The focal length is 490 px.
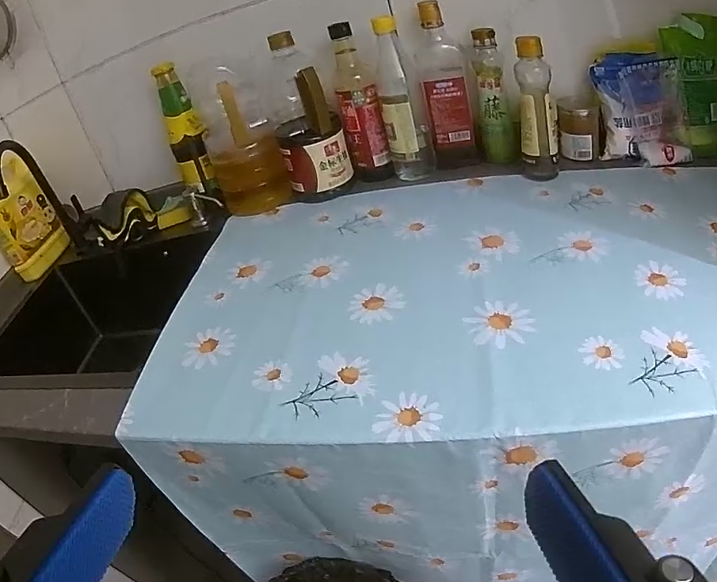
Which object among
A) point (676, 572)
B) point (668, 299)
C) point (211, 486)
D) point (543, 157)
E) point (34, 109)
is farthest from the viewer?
point (34, 109)

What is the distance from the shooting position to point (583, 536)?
0.263 feet

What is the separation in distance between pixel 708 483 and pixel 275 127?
0.729 m

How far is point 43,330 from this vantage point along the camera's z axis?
786 millimetres

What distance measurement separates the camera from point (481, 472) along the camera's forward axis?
386 mm

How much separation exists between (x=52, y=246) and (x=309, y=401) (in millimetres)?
729

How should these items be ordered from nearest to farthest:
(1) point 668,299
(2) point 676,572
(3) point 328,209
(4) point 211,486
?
(2) point 676,572
(1) point 668,299
(4) point 211,486
(3) point 328,209

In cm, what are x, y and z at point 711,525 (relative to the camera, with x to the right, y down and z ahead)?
(43.9, 26.9, 42.6)

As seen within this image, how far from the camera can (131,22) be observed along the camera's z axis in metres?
0.664

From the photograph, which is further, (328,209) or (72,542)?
(328,209)

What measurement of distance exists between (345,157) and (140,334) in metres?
0.537

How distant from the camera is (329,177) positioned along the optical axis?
27.88 inches

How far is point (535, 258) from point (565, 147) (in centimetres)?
27.0

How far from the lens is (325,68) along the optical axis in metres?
0.702

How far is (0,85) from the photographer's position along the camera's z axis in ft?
2.399

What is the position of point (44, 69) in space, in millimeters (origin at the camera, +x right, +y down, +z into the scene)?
(-579, -439, 714)

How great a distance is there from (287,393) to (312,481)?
0.089 meters

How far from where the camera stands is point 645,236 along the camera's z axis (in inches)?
19.72

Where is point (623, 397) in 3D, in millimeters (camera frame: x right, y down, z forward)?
(218, 81, 349)

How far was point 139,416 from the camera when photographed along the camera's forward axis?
45.2cm

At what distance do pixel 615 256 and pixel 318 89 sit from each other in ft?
1.434

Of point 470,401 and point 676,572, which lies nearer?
point 676,572

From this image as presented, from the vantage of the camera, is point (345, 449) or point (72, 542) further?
point (345, 449)
